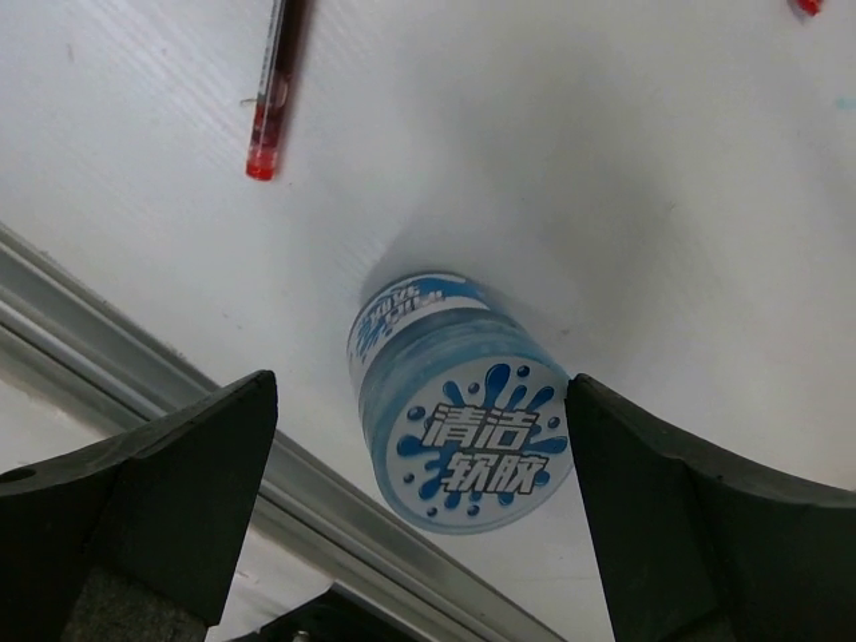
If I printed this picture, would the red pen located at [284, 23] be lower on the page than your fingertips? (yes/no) No.
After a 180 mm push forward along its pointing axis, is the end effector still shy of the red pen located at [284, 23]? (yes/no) No
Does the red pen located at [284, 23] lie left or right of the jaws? Easy: left.
